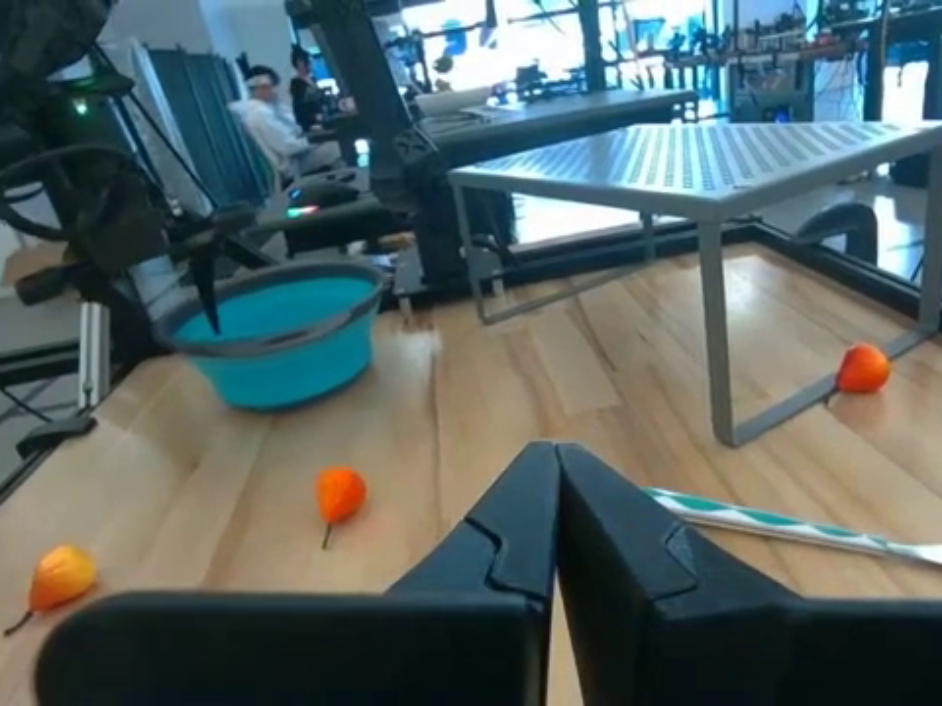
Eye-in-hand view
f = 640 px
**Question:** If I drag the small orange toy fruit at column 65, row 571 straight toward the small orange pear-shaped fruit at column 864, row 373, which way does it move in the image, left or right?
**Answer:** right

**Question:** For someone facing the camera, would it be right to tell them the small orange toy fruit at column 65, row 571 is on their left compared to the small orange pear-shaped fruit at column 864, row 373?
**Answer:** no

